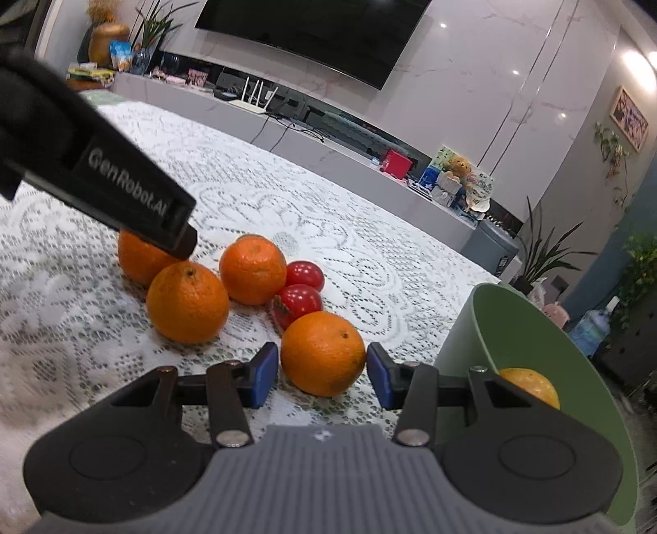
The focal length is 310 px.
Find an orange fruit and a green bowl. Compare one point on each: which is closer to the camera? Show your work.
Orange fruit: pixel (322, 351), depth ≈ 13.4 cm
Green bowl: pixel (498, 330), depth ≈ 21.3 cm
Depths: 13.4 < 21.3
Closer to the camera: orange fruit
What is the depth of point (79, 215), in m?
0.179
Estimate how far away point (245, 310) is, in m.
0.192
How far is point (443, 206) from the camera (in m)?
1.554
